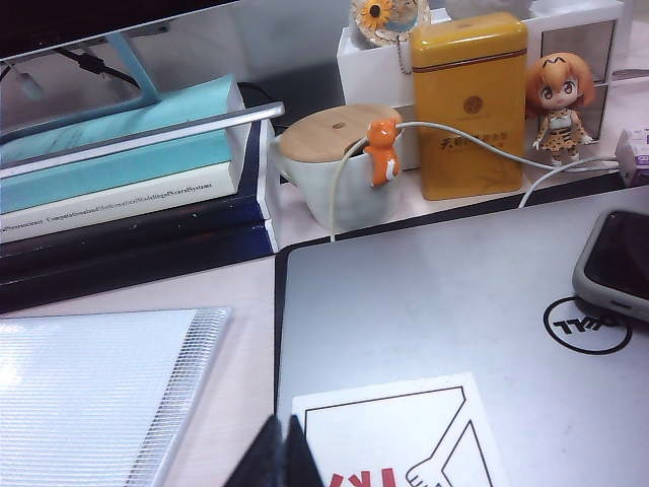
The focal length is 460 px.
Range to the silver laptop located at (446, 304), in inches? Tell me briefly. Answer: About 10.5 inches from the camera.
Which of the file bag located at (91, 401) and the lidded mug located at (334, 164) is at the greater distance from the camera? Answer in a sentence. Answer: The lidded mug lies farther out.
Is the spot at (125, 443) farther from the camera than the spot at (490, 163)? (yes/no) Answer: No
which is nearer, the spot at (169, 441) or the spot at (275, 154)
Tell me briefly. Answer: Going with the spot at (169, 441).
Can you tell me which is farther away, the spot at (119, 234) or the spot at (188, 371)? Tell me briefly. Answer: Probably the spot at (119, 234).
